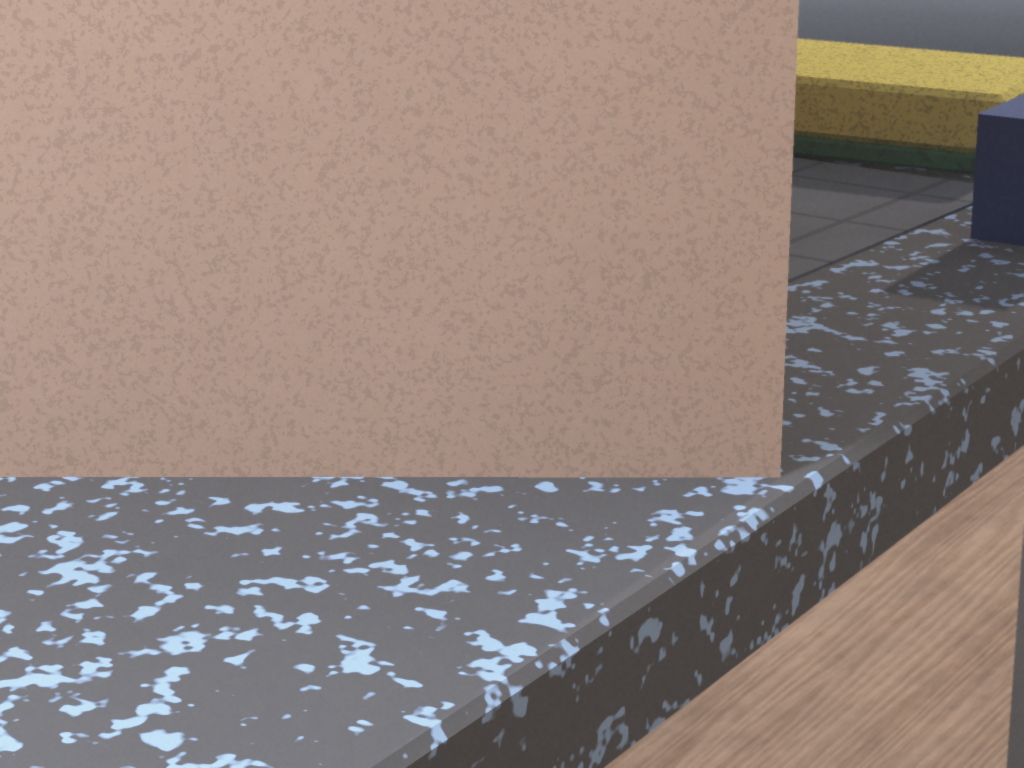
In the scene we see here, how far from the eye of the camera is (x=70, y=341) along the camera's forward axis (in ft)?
1.533

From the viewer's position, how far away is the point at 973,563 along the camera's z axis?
2950 mm

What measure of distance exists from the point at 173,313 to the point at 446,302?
52 millimetres

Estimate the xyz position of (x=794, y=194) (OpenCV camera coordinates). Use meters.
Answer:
(0.082, -0.055, 0.708)

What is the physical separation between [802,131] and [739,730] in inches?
71.06

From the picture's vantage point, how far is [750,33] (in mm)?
451

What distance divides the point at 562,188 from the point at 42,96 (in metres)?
0.098

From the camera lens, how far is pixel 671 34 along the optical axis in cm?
45.1

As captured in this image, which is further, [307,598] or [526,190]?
[526,190]

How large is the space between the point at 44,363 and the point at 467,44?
0.335 ft

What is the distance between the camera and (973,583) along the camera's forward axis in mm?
2888

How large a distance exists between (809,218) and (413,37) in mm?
251

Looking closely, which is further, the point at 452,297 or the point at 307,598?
the point at 452,297

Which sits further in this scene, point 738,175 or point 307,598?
point 738,175

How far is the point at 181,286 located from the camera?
0.464 meters

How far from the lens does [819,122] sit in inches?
29.65

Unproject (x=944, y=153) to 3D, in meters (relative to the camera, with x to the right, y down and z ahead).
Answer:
(0.131, -0.070, 0.737)

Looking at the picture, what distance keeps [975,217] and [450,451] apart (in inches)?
9.35

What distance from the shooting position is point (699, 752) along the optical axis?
2.454 m

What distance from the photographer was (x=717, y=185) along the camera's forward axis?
460 millimetres

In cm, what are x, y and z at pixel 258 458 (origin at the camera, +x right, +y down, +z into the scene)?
(-4.9, 1.4, 47.5)
